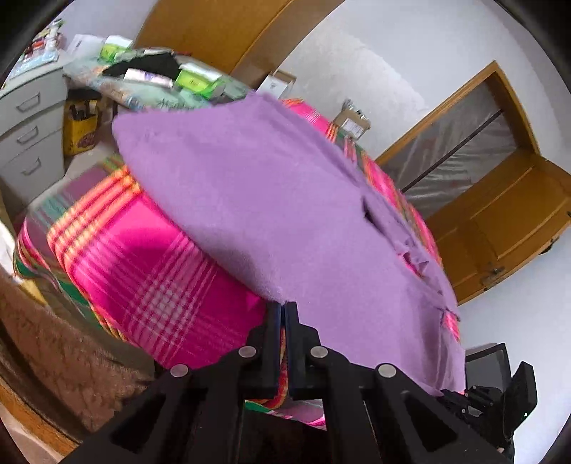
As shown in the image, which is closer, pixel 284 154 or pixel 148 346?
pixel 148 346

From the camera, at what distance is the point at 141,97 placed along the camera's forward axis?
0.34 meters

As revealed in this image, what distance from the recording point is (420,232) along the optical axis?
2.007 feet

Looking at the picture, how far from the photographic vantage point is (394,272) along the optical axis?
0.28m

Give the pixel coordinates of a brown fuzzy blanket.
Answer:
(54, 357)

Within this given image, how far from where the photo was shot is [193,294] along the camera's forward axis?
0.11 m

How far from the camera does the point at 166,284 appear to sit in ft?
0.35

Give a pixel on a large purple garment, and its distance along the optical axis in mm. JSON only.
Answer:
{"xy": [286, 200], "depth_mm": 191}

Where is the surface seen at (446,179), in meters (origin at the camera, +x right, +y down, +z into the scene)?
(1.446, -0.626, 1.459)

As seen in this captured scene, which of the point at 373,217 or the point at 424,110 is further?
the point at 424,110

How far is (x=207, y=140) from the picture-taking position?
0.17 metres

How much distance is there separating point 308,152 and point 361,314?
23.4 centimetres

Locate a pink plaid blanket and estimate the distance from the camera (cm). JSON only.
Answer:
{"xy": [143, 257], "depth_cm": 10.3}

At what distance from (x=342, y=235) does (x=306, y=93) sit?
1433mm

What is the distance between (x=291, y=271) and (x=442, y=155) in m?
1.97

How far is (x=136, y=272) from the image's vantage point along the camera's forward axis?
97 millimetres

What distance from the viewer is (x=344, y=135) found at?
64.9 cm

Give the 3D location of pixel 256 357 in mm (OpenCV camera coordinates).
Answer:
(-10, 38, 71)

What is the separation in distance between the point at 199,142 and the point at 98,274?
13.4 centimetres

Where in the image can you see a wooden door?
(500, 221)

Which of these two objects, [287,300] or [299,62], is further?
[299,62]
